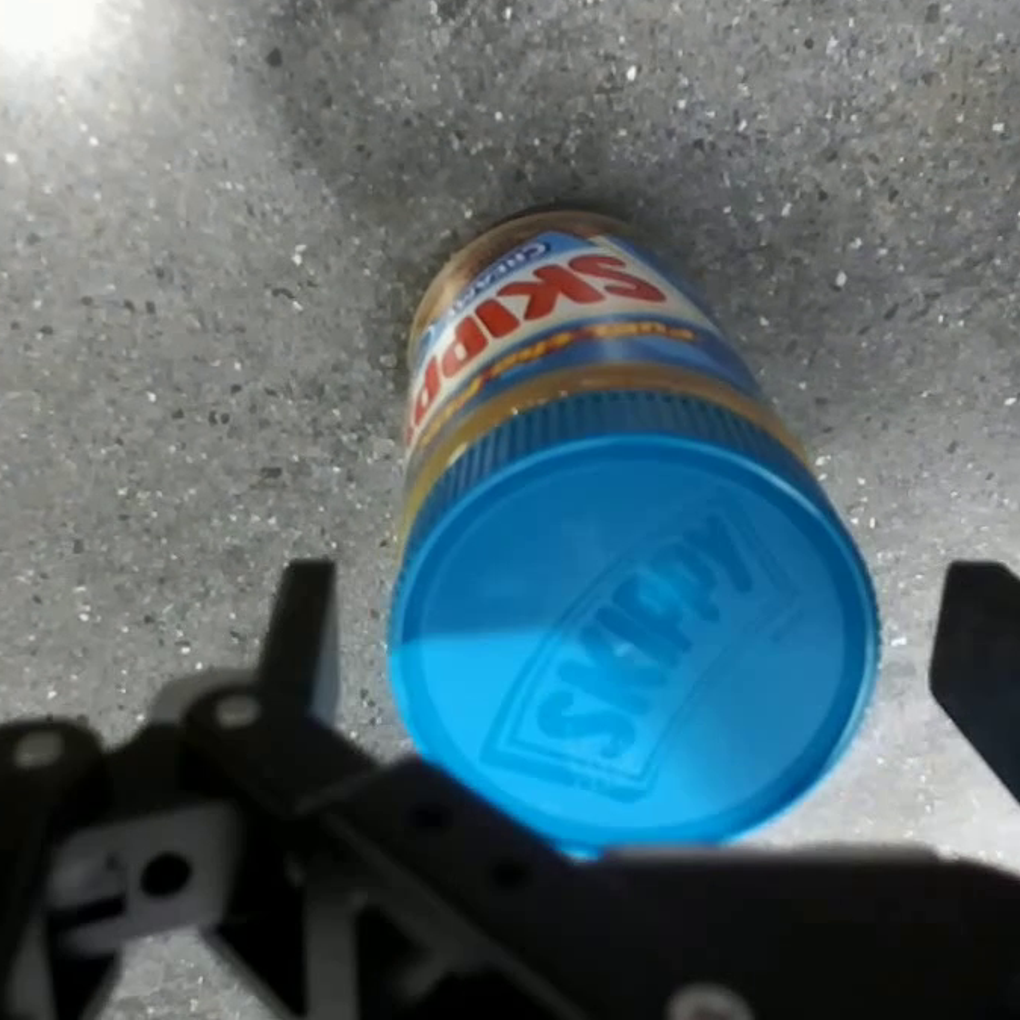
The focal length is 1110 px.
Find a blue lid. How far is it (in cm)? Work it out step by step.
Location: (634, 624)
Edge pixels: (433, 489), (839, 754)
Size in pixels = sqrt((839 - 433)**2 + (754 - 489)**2) = 485 px
Real size ~ 7.3 cm
Distance from the camera = focal length * real size / size in pixels = 1110 * 7.3 / 485 = 16.7 cm
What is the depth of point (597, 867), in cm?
8.5
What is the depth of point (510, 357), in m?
0.196
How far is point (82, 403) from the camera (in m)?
0.290
